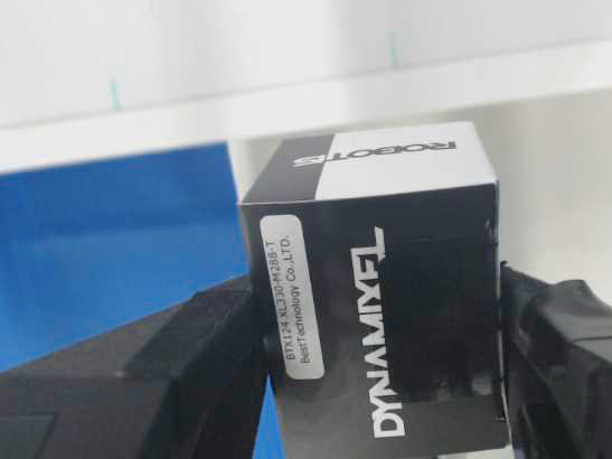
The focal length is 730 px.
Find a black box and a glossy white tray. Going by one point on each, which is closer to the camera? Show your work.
Black box: at (374, 319), depth ≈ 12.0 cm
Glossy white tray: at (604, 184), depth ≈ 32.7 cm
Depths: 12.0 < 32.7
Closer: black box
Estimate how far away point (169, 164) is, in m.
0.354
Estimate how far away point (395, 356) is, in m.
0.123
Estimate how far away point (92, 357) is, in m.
0.095
